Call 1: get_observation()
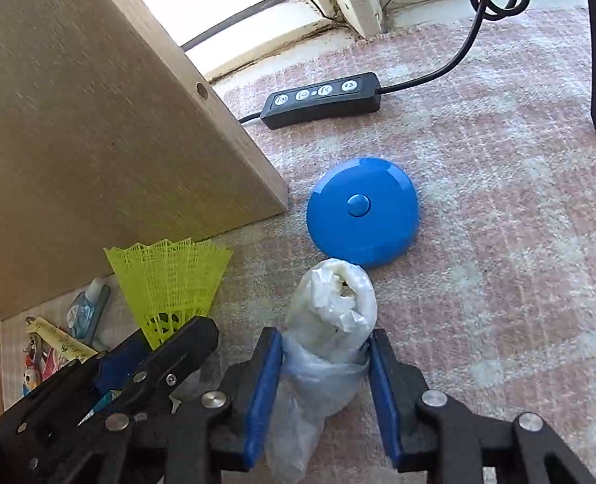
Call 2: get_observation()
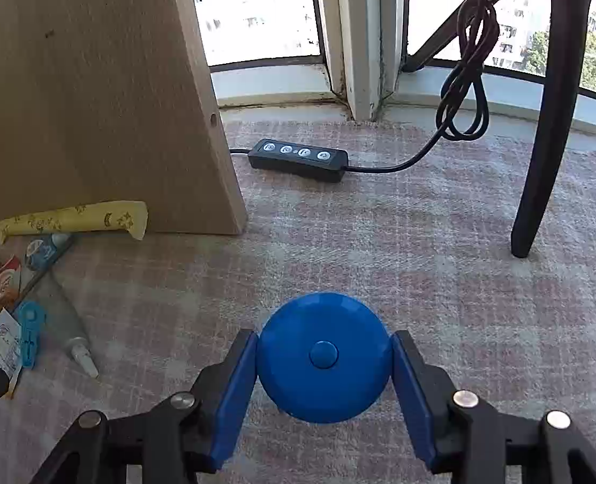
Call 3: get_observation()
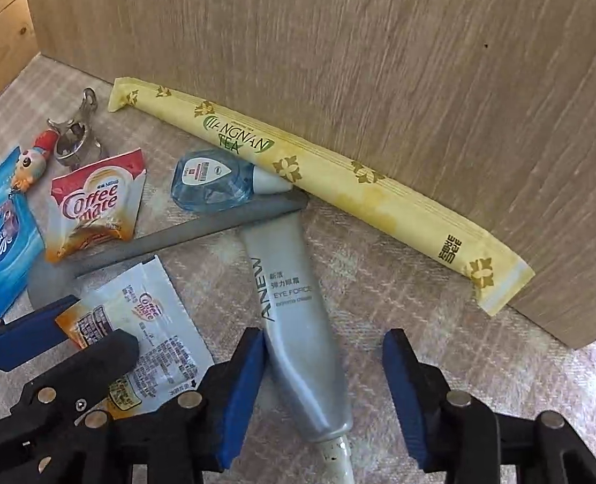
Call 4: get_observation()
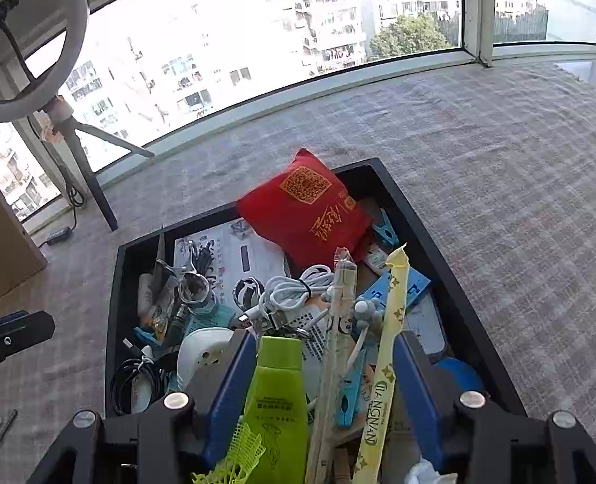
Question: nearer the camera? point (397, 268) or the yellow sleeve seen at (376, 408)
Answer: The yellow sleeve seen at (376, 408), it seems.

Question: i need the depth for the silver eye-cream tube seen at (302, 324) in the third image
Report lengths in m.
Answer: Its depth is about 0.114 m.

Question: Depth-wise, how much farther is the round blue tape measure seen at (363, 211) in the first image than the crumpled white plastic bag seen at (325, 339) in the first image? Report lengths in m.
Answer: It's 0.022 m deeper.

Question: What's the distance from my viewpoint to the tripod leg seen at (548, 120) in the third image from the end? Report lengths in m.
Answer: It's roughly 0.116 m from the lens.

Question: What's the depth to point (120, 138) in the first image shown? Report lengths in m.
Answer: Approximately 0.117 m.

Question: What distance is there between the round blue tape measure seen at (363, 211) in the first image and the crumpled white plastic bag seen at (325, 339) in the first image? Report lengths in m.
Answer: Close to 0.054 m.

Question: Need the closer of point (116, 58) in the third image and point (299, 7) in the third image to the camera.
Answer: Pretty sure it's point (299, 7) in the third image.

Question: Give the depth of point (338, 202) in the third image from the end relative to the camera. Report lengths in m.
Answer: That's 0.203 m.

